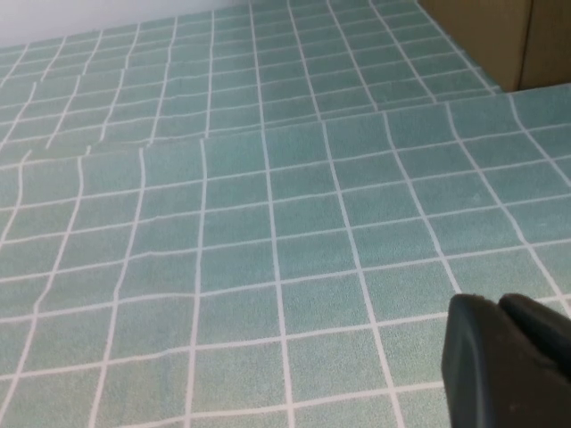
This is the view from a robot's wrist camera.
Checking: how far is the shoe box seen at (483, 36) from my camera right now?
45.0 centimeters

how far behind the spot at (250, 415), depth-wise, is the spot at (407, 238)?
7.2 centimeters

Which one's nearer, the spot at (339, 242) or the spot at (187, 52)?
the spot at (339, 242)

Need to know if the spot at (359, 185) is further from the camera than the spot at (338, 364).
yep

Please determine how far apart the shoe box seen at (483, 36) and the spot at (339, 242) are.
23.8 centimeters

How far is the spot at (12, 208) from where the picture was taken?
43.2 centimeters

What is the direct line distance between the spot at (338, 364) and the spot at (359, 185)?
14.6 centimeters

